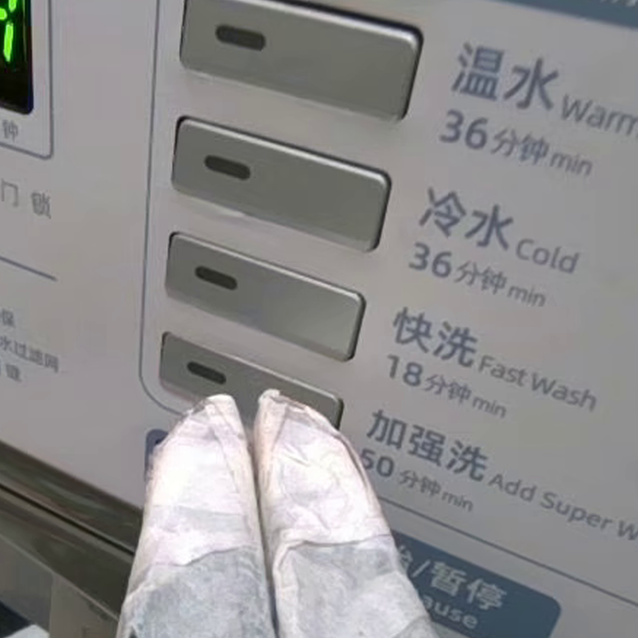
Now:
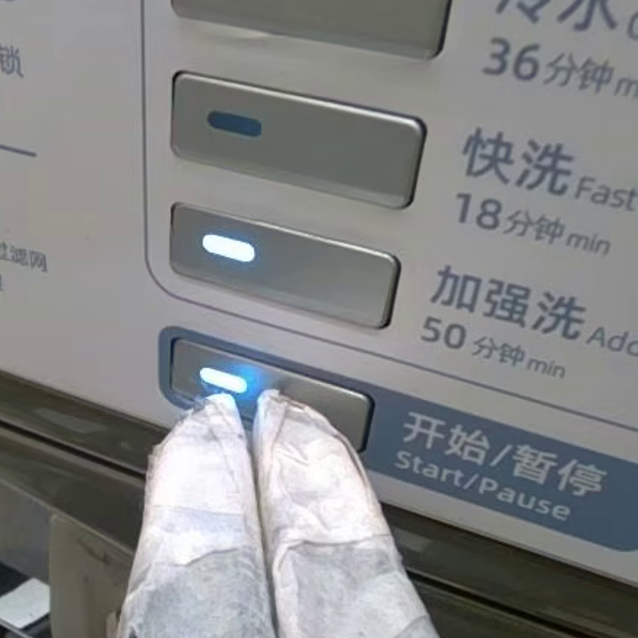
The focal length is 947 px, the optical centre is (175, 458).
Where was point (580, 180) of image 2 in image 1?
[482, 357]
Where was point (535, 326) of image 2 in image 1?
[448, 466]
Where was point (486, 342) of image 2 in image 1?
[410, 474]
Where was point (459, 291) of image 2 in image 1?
[388, 431]
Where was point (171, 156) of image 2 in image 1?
[164, 296]
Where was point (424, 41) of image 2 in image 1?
[364, 237]
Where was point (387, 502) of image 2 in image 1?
hidden
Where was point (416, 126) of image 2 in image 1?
[358, 299]
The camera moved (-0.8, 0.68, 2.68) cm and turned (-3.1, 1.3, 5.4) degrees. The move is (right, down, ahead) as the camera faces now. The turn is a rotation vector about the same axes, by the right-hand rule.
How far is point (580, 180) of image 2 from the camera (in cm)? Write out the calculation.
In image 1: (482, 357)
Lens distortion: small
Corrected for the turn = (482, 357) rotated by (3.1, -1.3, -5.4) degrees = (448, 278)
Parallax in x = 448 - 580 = -132 px
Pixels from centre = 448 - 175 = 273 px
Depth = (focal length · move right - pixels from centre · move ahead) / parallax = (947 · (-0.8) - 273 · 2.68) / (-132) = (-757.6 - 731.64) / (-132) = -1489.24 / (-132) = 11.3 cm
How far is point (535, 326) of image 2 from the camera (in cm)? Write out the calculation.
In image 1: (448, 466)
Lens distortion: small
Corrected for the turn = (448, 466) rotated by (3.1, -1.3, -5.4) degrees = (422, 390)
Parallax in x = 422 - 535 = -113 px
Pixels from centre = 422 - 175 = 247 px
Depth = (focal length · move right - pixels from centre · move ahead) / parallax = (947 · (-0.8) - 247 · 2.68) / (-113) = (-757.6 - 661.96) / (-113) = -1419.56 / (-113) = 12.6 cm
